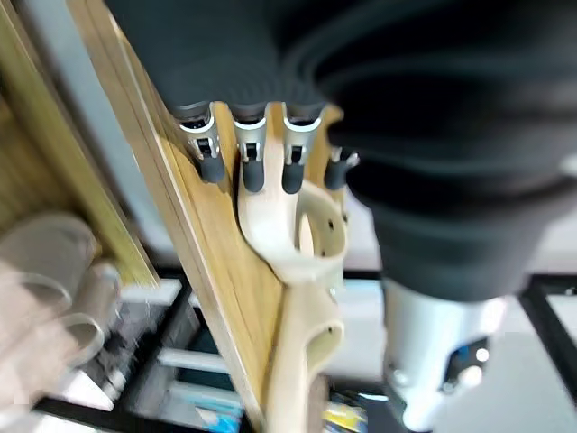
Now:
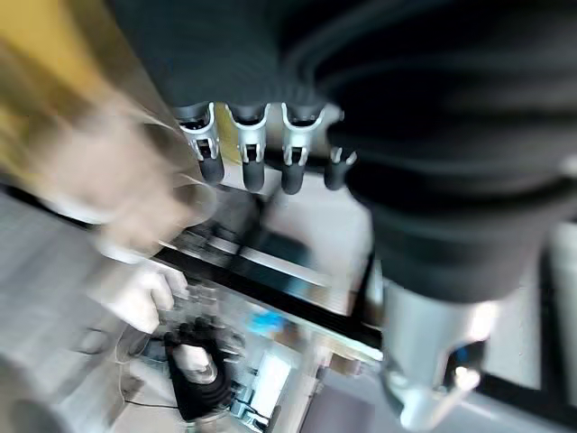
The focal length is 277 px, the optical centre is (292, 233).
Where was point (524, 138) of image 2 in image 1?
on the gripper
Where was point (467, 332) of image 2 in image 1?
on the gripper
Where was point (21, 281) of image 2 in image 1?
out of view
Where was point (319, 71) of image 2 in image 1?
on the gripper
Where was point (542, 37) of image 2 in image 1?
on the gripper
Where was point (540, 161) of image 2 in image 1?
on the gripper
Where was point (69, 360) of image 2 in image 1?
out of view
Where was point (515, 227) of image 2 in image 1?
on the gripper
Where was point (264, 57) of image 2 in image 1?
on the gripper
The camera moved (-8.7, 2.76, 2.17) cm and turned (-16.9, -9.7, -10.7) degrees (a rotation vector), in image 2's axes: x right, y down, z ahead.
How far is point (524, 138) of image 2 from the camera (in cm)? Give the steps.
Match in image 1: it moves with the camera, so can't triangulate
Depth by eye ≈ 4.4 cm
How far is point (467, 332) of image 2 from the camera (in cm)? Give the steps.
Match in image 1: it moves with the camera, so can't triangulate
Depth by eye ≈ 7.3 cm
